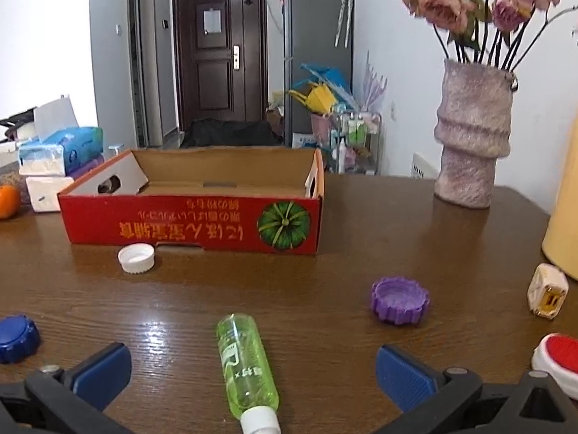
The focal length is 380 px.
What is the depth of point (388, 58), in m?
1.741
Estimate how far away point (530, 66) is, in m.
0.615
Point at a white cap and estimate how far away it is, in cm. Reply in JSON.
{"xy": [260, 423], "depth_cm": 20.6}
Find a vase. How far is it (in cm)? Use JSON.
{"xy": [474, 126], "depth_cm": 48.1}
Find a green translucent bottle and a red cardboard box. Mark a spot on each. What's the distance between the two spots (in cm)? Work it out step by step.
Green translucent bottle: at (252, 393), depth ~ 22.4 cm
Red cardboard box: at (171, 181), depth ~ 63.7 cm
Offset in the image plane ~ 26.1 cm
Depth offset = 63.7 - 22.4 = 41.3 cm
Distance = sqrt(offset in the image plane**2 + depth offset**2) = sqrt(26.1**2 + 41.3**2) = 48.9 cm
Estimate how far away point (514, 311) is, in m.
0.318
